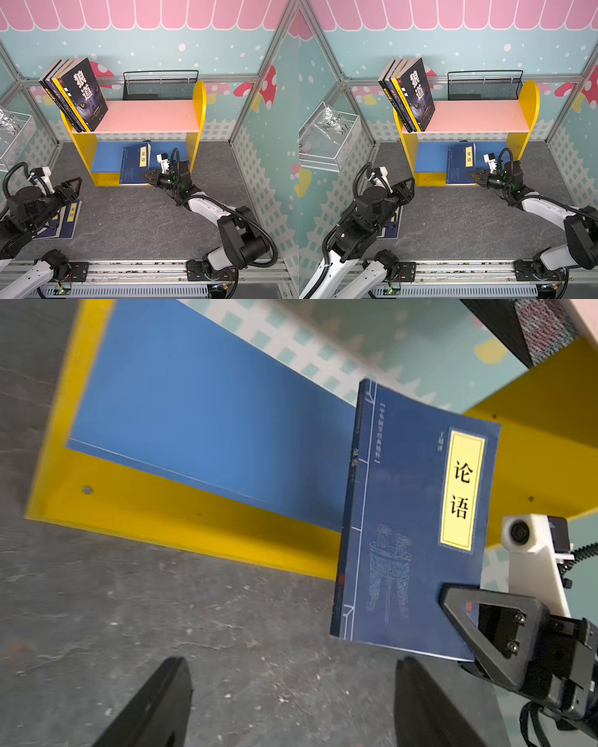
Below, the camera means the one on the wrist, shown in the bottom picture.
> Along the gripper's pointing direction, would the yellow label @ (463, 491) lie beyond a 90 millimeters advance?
yep
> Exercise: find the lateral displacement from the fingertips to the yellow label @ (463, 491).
149 millimeters to the right, approximately.
